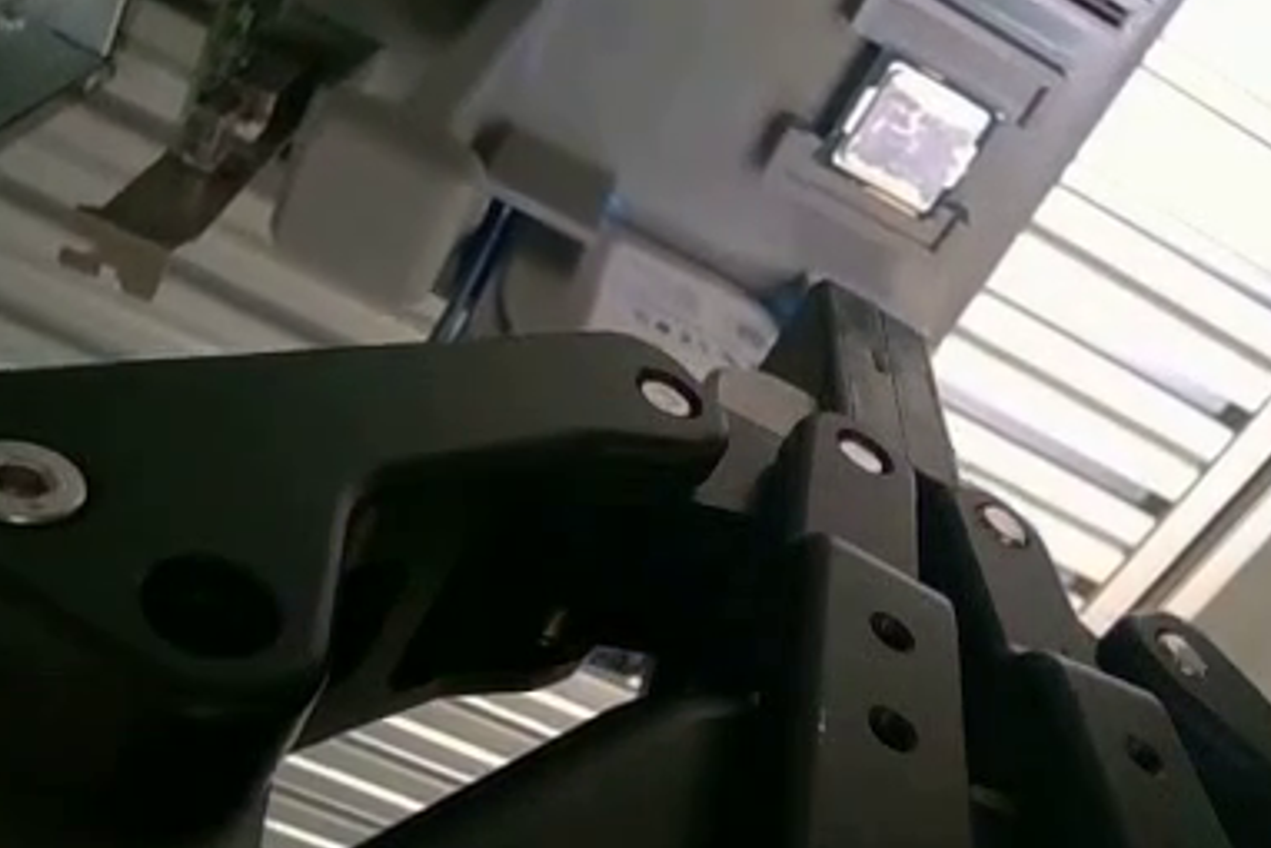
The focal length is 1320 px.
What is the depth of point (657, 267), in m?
0.357
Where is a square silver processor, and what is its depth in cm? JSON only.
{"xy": [909, 134], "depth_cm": 34.4}
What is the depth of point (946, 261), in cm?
37.2
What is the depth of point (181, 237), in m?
0.256
